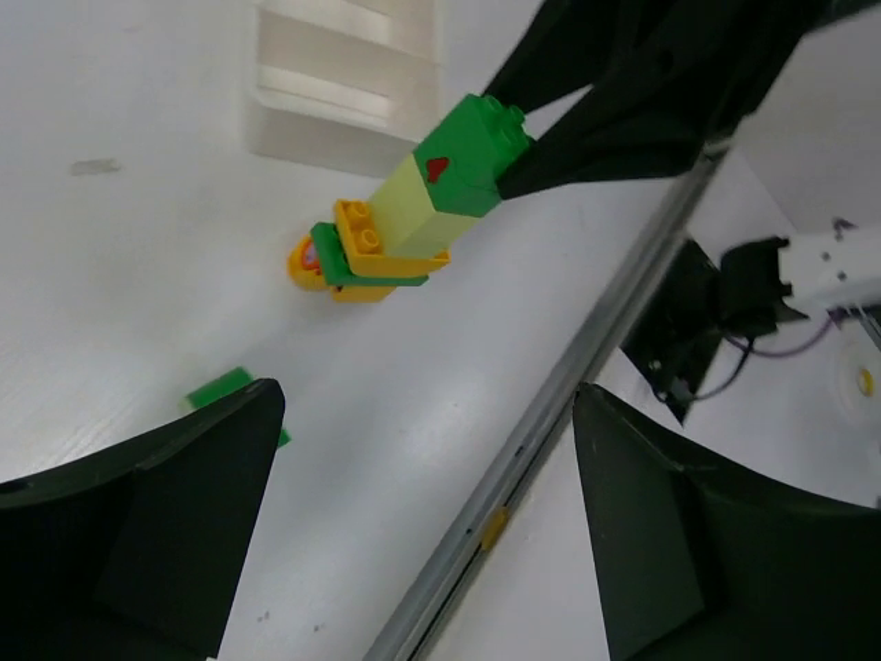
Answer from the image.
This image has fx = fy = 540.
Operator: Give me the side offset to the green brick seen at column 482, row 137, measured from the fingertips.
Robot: right by 22 mm
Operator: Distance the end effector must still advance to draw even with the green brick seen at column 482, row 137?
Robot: 115 mm
